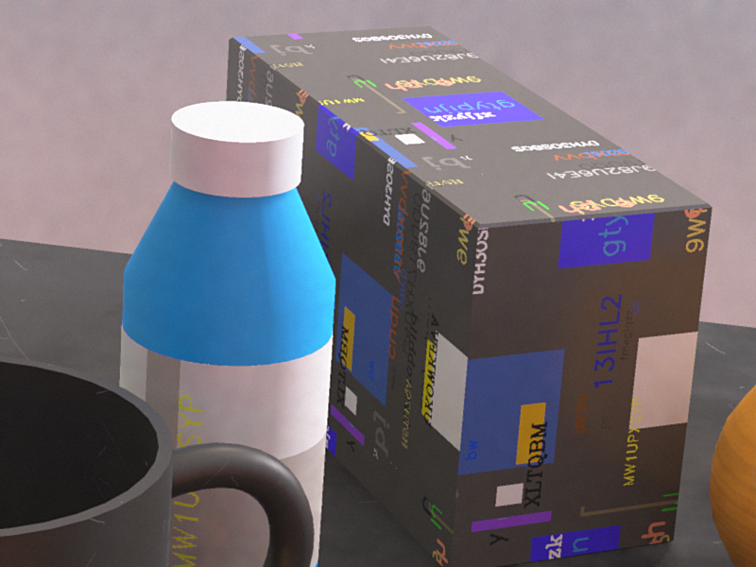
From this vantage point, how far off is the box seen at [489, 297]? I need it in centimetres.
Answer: 65.5 centimetres.
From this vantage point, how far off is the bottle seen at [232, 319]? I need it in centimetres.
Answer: 60.4 centimetres.
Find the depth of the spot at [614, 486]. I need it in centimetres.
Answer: 69.1 centimetres.
